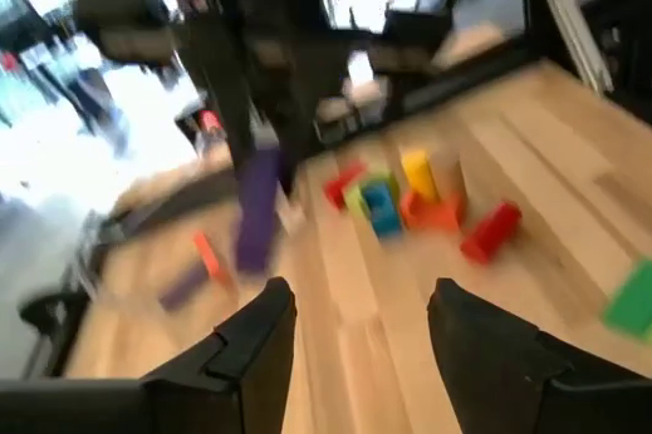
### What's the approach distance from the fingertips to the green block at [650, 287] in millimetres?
I'd say 167 millimeters.

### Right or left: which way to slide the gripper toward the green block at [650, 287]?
Pretty sure it's right.

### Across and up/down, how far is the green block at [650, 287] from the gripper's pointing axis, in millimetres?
Shift 229 millimeters right and 85 millimeters down.

